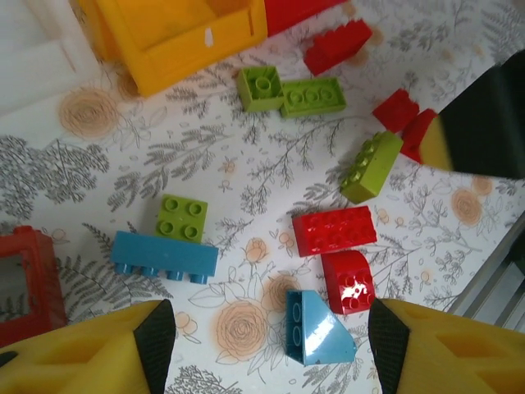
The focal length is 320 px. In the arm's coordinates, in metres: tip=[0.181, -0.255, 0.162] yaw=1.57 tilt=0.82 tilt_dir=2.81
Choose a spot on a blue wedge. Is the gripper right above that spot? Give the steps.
Blue wedge: pixel (319, 330)
Spot straight below the gripper: (204, 307)
Gap right in the image ≈ 0.074 m
Gap up in the image ≈ -0.016 m
Image right, in the arm's axes = (cos(yaw), sin(yaw)) = (cos(1.57), sin(1.57)) = (0.001, 1.000)
Image up, in the arm's axes = (-sin(yaw), cos(yaw)) = (-1.000, 0.001)
Move = gap right · image right + gap up · image up = 0.074 · (0.001, 1.000) + (-0.016) · (-1.000, 0.001) = (0.016, 0.074) m
Goal = tip + move = (0.181, -0.255) + (0.016, 0.074) = (0.197, -0.181) m
Distance to move = √(0.016² + 0.074²) = 0.076 m
Lined up (within 0.02 m)? 0.076 ≥ 0.02, so no
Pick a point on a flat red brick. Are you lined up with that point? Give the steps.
Flat red brick: pixel (333, 230)
Spot straight below the gripper: (204, 307)
Gap right in the image ≈ 0.097 m
Gap up in the image ≈ 0.056 m
Image right, in the arm's axes = (cos(yaw), sin(yaw)) = (cos(1.57), sin(1.57)) = (0.001, 1.000)
Image up, in the arm's axes = (-sin(yaw), cos(yaw)) = (-1.000, 0.001)
Move = gap right · image right + gap up · image up = 0.097 · (0.001, 1.000) + 0.056 · (-1.000, 0.001) = (-0.056, 0.097) m
Goal = tip + move = (0.181, -0.255) + (-0.056, 0.097) = (0.125, -0.158) m
Distance to move = √((-0.056)² + 0.097²) = 0.112 m
Lined up (within 0.02 m)? 0.112 ≥ 0.02, so no
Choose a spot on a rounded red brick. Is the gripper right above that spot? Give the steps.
Rounded red brick: pixel (348, 281)
Spot straight below the gripper: (204, 307)
Gap right in the image ≈ 0.107 m
Gap up in the image ≈ 0.017 m
Image right, in the arm's axes = (cos(yaw), sin(yaw)) = (cos(1.57), sin(1.57)) = (0.001, 1.000)
Image up, in the arm's axes = (-sin(yaw), cos(yaw)) = (-1.000, 0.001)
Move = gap right · image right + gap up · image up = 0.107 · (0.001, 1.000) + 0.017 · (-1.000, 0.001) = (-0.017, 0.107) m
Goal = tip + move = (0.181, -0.255) + (-0.017, 0.107) = (0.164, -0.148) m
Distance to move = √((-0.017)² + 0.107²) = 0.108 m
Lined up (within 0.02 m)? 0.108 ≥ 0.02, so no
